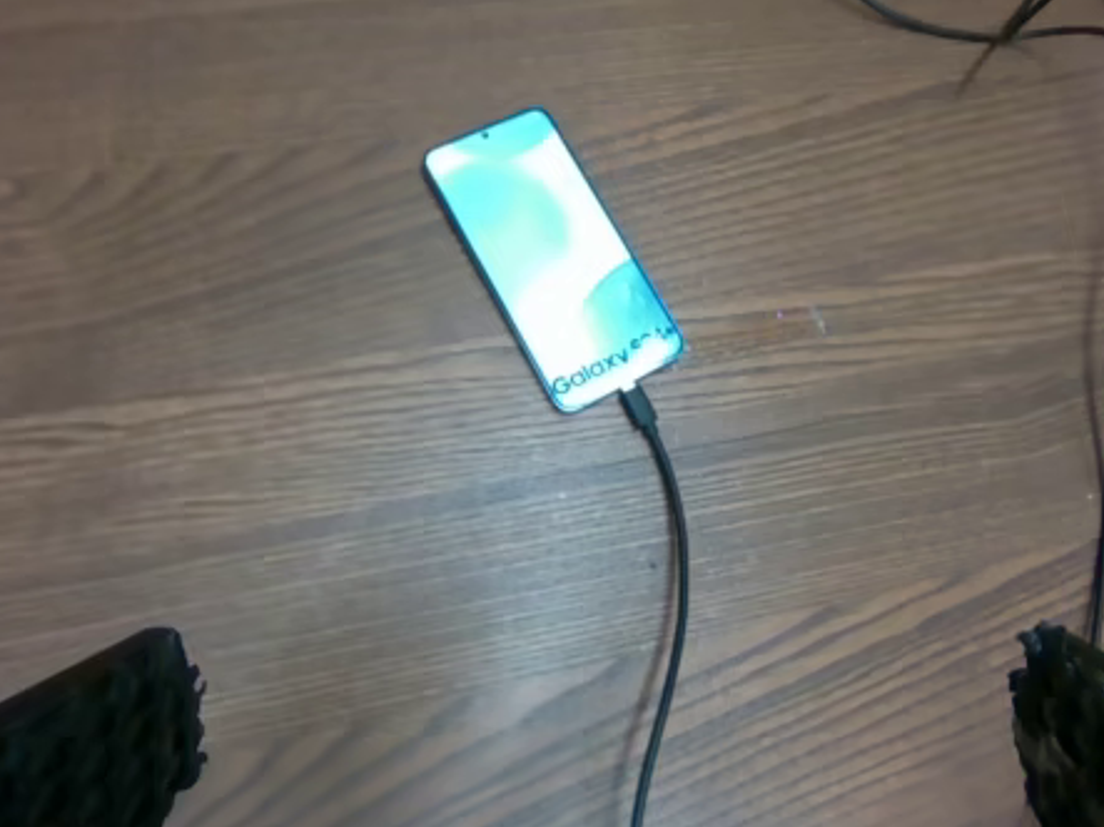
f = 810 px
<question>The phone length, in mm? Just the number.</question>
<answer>158</answer>
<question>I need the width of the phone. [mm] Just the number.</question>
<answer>73</answer>
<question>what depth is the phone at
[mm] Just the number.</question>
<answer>413</answer>
